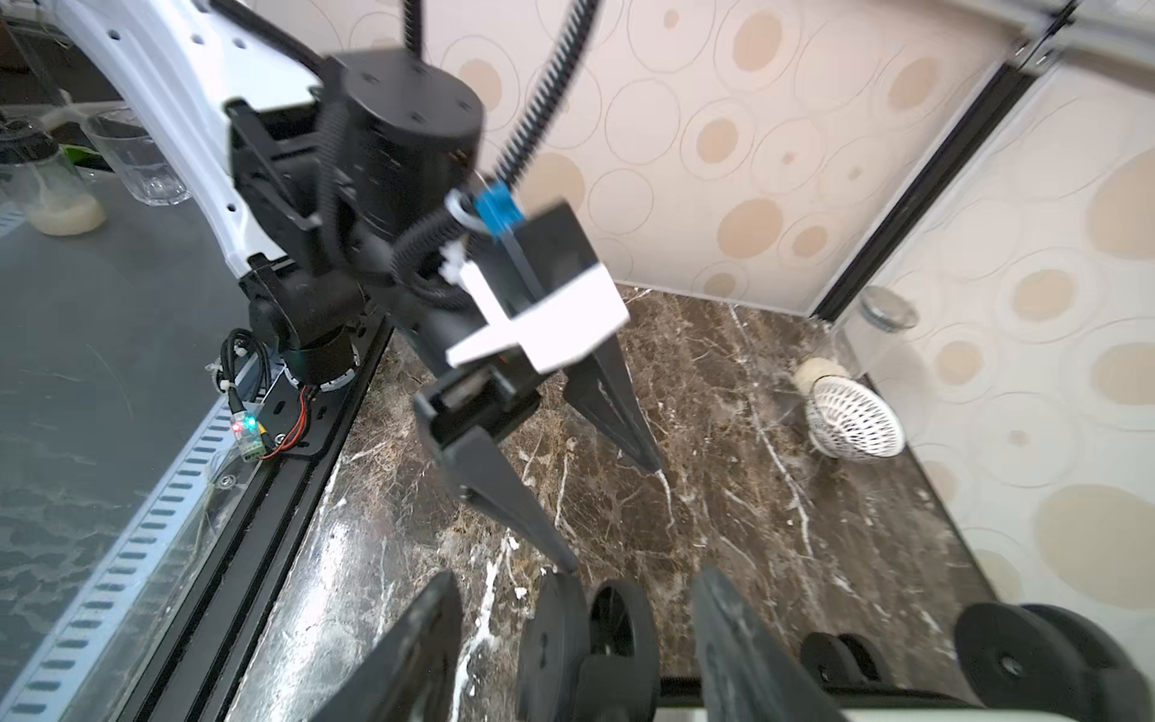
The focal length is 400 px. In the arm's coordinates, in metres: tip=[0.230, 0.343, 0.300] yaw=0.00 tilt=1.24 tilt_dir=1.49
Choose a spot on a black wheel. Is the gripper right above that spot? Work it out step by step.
Black wheel: at (828, 660)
Where the gripper would land: (491, 718)
Gap right in the image ≈ 0.267 m
Gap up in the image ≈ 0.038 m
Image right, in the arm's axes = (cos(yaw), sin(yaw)) = (cos(0.00), sin(0.00)) = (1.000, 0.000)
Image up, in the arm's axes = (-sin(yaw), cos(yaw)) = (0.000, 1.000)
Move = gap right * image right + gap up * image up = 0.267 * (1.000, 0.000) + 0.038 * (0.000, 1.000) = (0.267, 0.038) m
New position = tip + move = (0.230, 0.343) + (0.267, 0.038) = (0.497, 0.381) m
Length of the move = sqrt(0.267^2 + 0.038^2) = 0.270 m
Lined up (within 0.02 m)? 0.270 >= 0.02, so no
